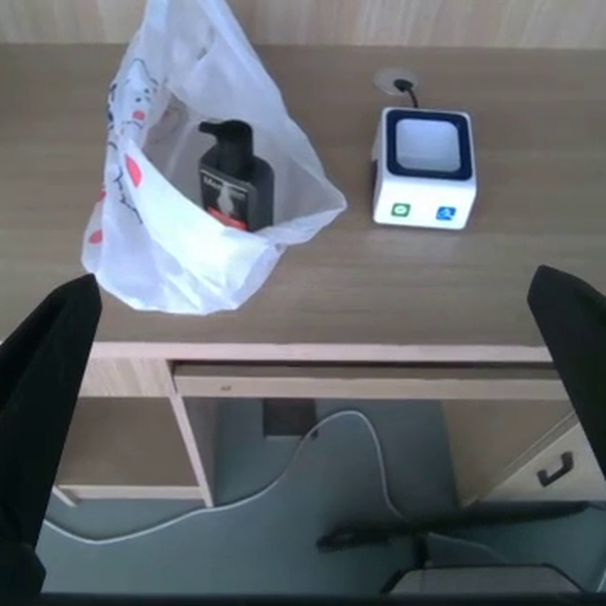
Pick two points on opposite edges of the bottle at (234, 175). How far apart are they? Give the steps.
Real size ≈ 6.5 cm
Edges: (201, 175), (273, 175)
Size in pixels = 273 - 201 = 72 px
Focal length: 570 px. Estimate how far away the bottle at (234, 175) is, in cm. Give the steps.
Depth = focal length · real size / size in pixels = 570 · 6.5 / 72 = 51.5 cm
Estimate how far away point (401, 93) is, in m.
0.721
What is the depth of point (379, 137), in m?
0.602
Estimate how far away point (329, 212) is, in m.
0.523
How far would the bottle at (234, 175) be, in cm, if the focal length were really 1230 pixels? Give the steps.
Depth = focal length · real size / size in pixels = 1230 · 6.5 / 72 = 111.0 cm
